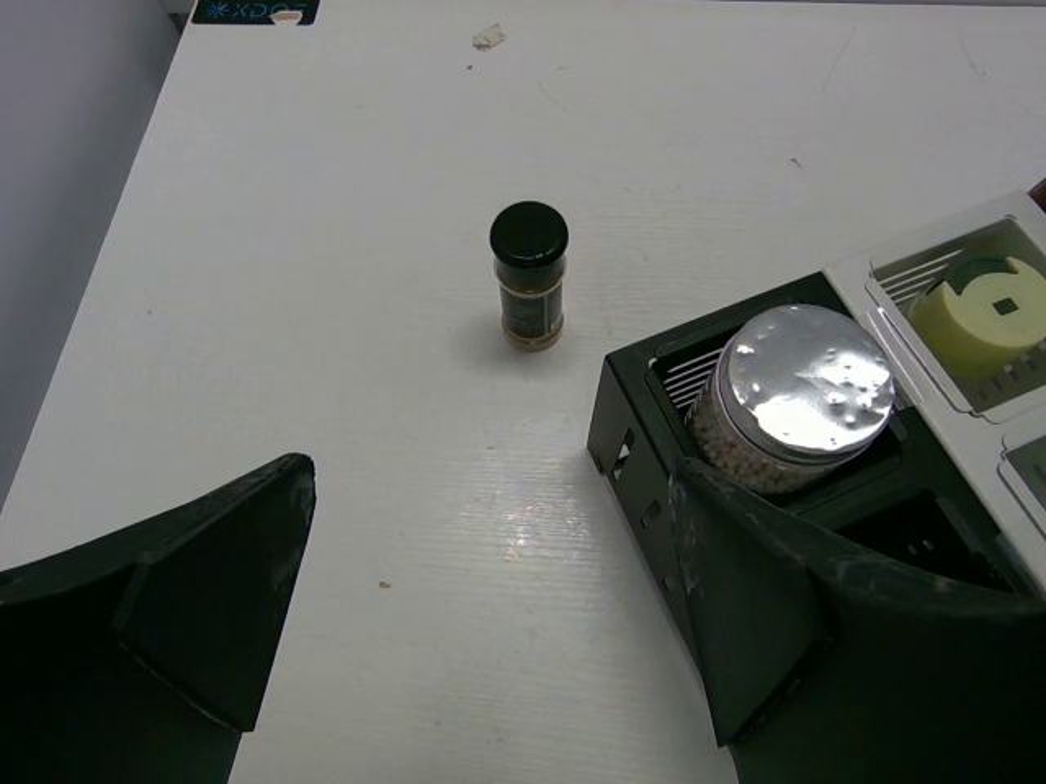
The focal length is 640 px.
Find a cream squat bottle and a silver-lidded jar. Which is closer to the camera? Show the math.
Cream squat bottle: at (978, 311), depth ≈ 27.1 cm
Silver-lidded jar: at (803, 392), depth ≈ 21.7 cm
Compare the depths: 21.7 < 27.1
Answer: silver-lidded jar
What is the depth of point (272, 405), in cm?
41.7
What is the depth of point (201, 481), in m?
0.40
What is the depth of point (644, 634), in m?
0.35
